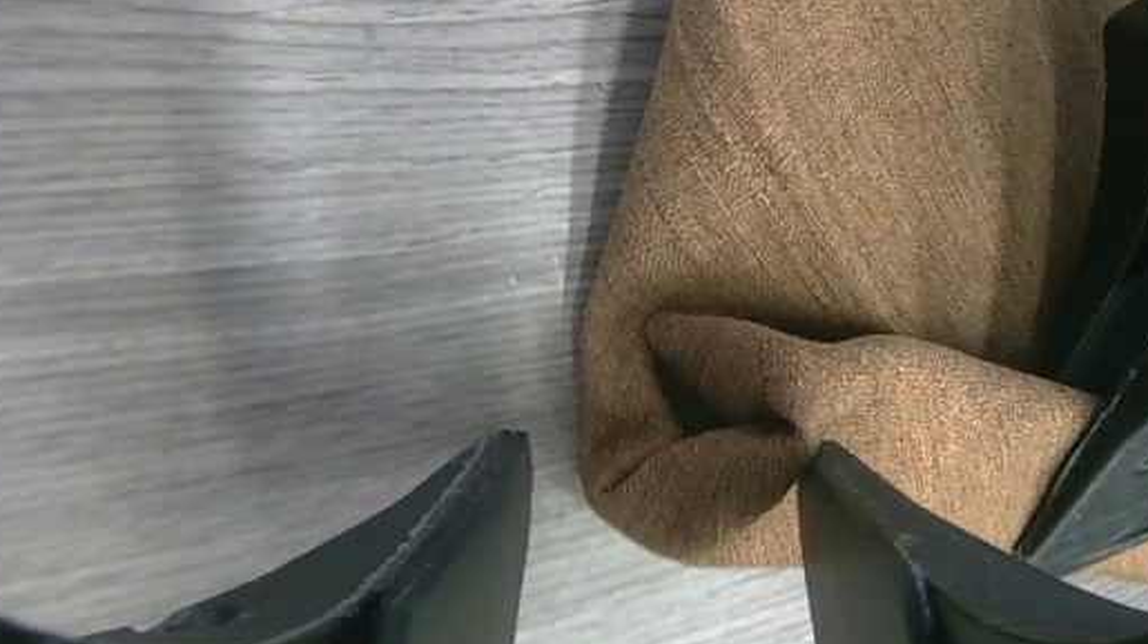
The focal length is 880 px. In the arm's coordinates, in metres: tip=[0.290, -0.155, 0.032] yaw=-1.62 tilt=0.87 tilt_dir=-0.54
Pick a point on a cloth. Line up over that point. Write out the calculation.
Cloth: pixel (850, 217)
Going straight down, the gripper lands at: (628, 446)
Gap right in the picture: about 0.055 m
Gap up in the picture: about 0.043 m
Picture right, in the arm's axes = (cos(yaw), sin(yaw)) = (cos(-1.62), sin(-1.62)) = (-0.049, -0.999)
Picture up, in the arm's axes = (-sin(yaw), cos(yaw)) = (0.999, -0.049)
Move = gap right * picture right + gap up * picture up = 0.055 * (-0.049, -0.999) + 0.043 * (0.999, -0.049) = (0.040, -0.057) m
New position = tip + move = (0.290, -0.155) + (0.040, -0.057) = (0.330, -0.212) m
Length of the move = sqrt(0.040^2 + (-0.057)^2) = 0.070 m
Lined up before moving (within 0.02 m)? 0.070 >= 0.02, so no
